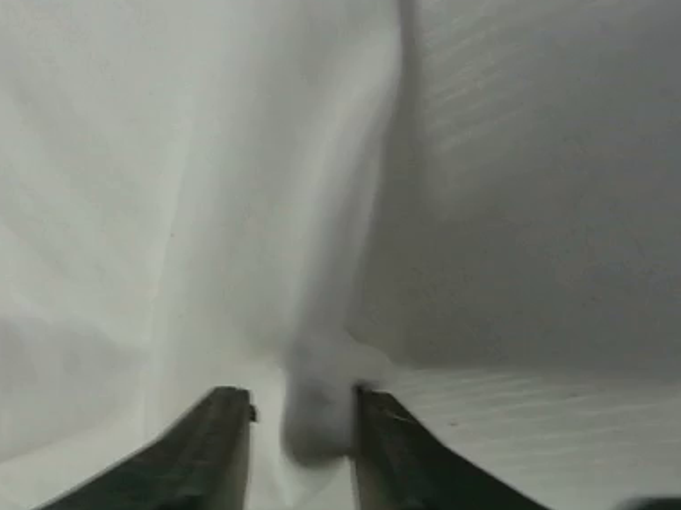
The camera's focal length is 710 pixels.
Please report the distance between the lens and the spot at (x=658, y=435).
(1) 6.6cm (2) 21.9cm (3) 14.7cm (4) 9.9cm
3
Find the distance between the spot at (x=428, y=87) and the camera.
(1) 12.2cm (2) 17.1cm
1
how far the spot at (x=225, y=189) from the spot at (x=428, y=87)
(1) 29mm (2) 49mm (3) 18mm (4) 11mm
2
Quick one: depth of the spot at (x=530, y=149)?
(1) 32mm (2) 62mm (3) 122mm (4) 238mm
3
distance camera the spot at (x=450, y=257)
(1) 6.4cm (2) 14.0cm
2
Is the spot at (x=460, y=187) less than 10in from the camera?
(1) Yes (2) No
1
